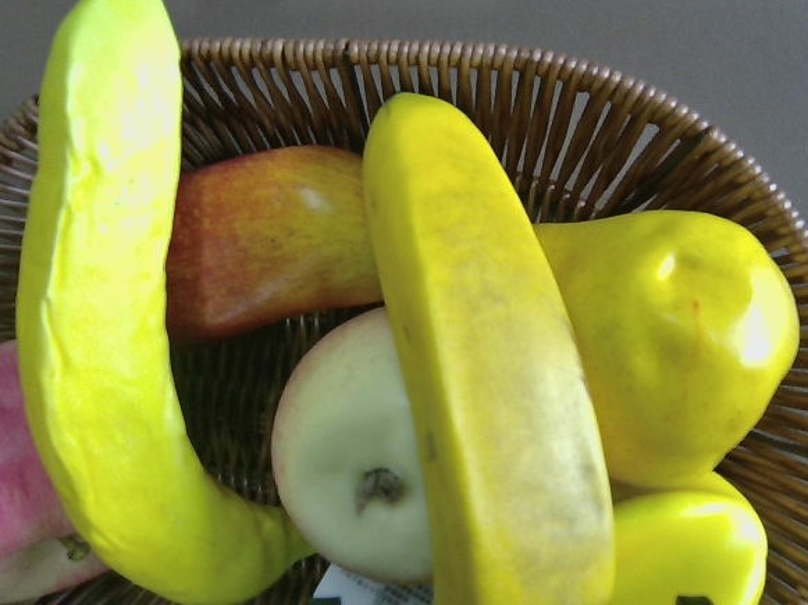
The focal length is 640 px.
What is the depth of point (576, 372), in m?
0.147
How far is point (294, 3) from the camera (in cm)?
24.1
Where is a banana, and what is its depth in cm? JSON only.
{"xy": [505, 420], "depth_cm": 13.8}
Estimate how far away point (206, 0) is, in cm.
24.7
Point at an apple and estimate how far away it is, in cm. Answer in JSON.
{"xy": [348, 473], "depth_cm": 16.9}
